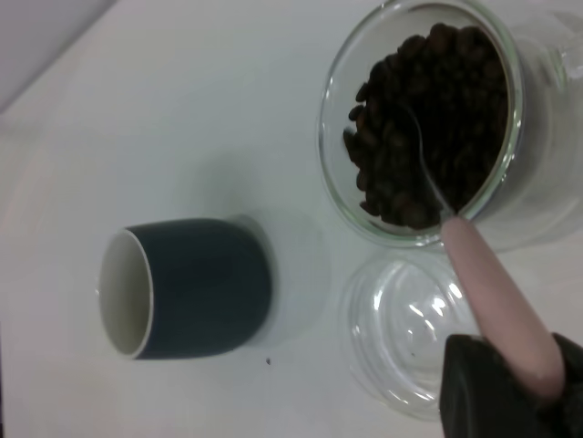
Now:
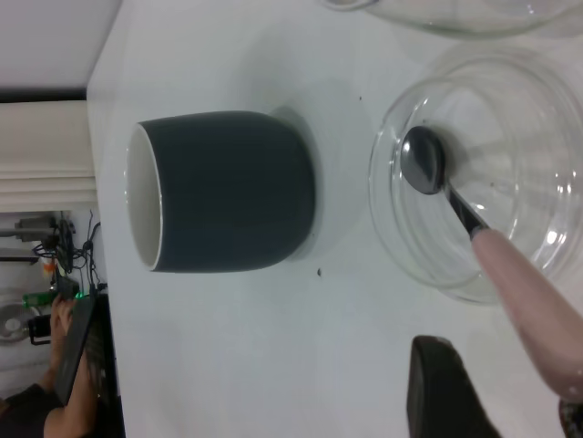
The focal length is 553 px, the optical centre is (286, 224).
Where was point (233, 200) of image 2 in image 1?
[210, 304]
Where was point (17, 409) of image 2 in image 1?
out of view
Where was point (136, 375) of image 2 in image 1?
[29, 428]
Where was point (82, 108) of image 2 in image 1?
out of view
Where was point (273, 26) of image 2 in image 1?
[240, 148]
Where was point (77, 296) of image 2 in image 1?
out of view
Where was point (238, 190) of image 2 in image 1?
[214, 295]
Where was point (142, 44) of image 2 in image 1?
[81, 111]
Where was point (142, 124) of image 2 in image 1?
[131, 230]
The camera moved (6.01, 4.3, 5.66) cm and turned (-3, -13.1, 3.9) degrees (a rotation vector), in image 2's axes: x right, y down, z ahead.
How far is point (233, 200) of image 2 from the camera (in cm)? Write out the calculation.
Match in image 1: (210, 304)
Lens distortion: small
Without the rotation = (210, 304) rotated by (3, 13.1, -3.9) degrees = (342, 275)
Parallax in x = 342 - 233 = 109 px
Pixels from centre = 342 - 286 = 56 px
Depth = (focal length * move right - pixels from centre * move ahead) / parallax = (553 * 6.01 - 56 * 5.66) / 109 = (3323.53 - 316.96) / 109 = 3006.57 / 109 = 27.6 cm
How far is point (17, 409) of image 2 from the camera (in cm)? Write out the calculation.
Match in image 1: out of view, so can't triangulate
Estimated depth ~ 191.3 cm
